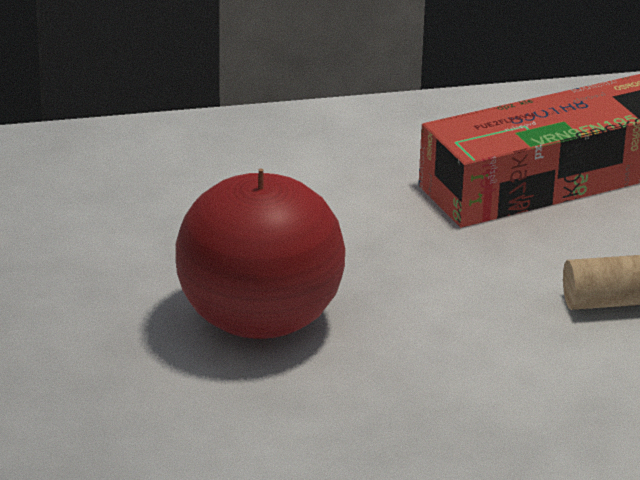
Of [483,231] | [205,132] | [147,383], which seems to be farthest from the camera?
[205,132]

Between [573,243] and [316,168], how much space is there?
0.500 feet

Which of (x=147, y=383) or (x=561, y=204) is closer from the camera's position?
(x=147, y=383)

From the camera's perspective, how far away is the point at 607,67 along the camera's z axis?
121.12 inches

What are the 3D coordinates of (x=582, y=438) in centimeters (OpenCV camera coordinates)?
(12.1, 9.1, 104.1)

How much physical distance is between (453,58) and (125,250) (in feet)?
6.43

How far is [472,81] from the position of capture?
3.04m

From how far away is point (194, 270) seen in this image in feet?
3.51

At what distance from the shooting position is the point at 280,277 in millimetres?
1058

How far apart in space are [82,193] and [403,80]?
175.9 centimetres

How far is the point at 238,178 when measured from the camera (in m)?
1.09

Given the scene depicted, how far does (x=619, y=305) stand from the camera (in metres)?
1.12

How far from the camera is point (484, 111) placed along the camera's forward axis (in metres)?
1.22

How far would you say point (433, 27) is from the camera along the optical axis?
10.387ft

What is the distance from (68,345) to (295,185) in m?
0.14

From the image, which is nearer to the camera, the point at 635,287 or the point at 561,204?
the point at 635,287

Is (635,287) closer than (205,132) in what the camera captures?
Yes

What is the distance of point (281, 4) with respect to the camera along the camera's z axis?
9.351ft

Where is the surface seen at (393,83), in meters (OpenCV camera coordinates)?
(0.096, -0.204, 2.946)

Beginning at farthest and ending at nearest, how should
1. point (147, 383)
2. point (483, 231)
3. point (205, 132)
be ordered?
point (205, 132) → point (483, 231) → point (147, 383)

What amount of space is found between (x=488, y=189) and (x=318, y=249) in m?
0.15

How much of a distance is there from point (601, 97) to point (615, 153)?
0.120 ft

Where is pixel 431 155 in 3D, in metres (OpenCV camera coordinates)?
(0.059, -0.045, 1.203)
